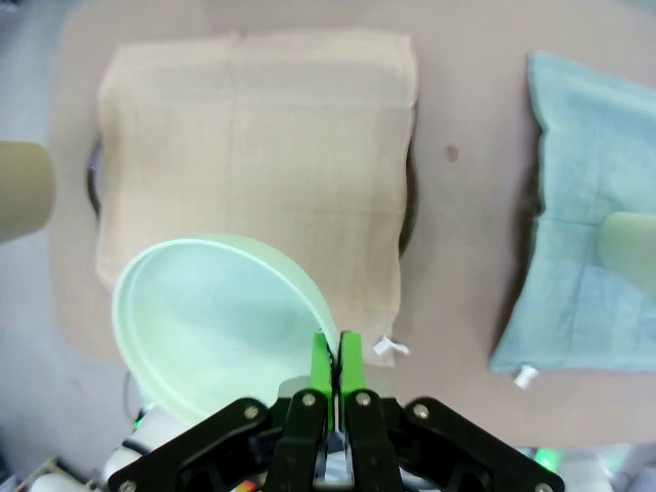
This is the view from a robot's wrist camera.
### please estimate depth for the spot at (417, 367)
Use cm. Reply in plain English.
42.0 cm, roughly.

### Can you tell if the spot at (402, 218) is more than 30 cm away from the camera? Answer yes or no.
yes

### In this image, which is closer: the spot at (119, 77) or the spot at (533, 162)? Reply in plain English.
It looks like the spot at (533, 162) is nearer.

### Where along the depth axis is the spot at (44, 260), counting from the camera, in cm? Reply in plain English.
Roughly 162.1 cm from the viewpoint.

### The spot at (455, 98) is less than 20 cm from camera, true? Answer yes or no.
no

### Compute the norm of the vector from the spot at (417, 367) to the spot at (218, 65). Use cm. Reply in plain English.
I'd say 41.8 cm.

